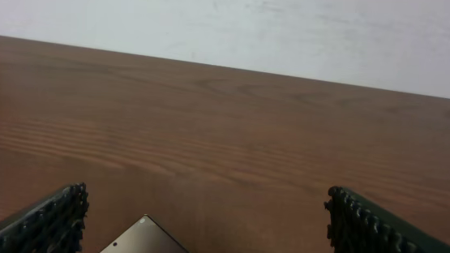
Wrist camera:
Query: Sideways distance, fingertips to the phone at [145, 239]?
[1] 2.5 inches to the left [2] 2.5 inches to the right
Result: [1]
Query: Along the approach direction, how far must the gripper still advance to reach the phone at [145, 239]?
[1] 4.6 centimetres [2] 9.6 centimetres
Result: [2]
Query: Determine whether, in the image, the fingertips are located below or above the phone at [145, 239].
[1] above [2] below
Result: [1]
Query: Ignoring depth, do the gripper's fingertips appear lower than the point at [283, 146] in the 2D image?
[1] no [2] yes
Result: [2]
